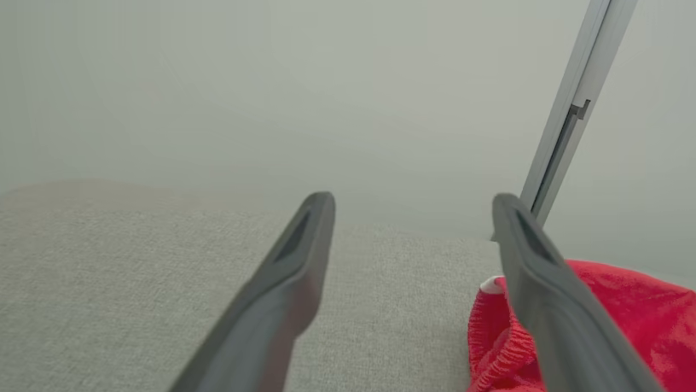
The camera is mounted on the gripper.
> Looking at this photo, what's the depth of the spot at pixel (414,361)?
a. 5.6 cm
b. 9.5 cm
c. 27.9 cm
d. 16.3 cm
c
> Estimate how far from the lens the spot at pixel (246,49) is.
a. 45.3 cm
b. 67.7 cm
b
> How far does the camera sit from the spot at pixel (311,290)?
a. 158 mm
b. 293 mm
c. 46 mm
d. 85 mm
d
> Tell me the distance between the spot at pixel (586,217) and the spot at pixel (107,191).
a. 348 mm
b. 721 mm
b
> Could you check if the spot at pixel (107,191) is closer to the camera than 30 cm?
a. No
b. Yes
a
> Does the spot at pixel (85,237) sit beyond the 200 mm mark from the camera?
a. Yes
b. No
a
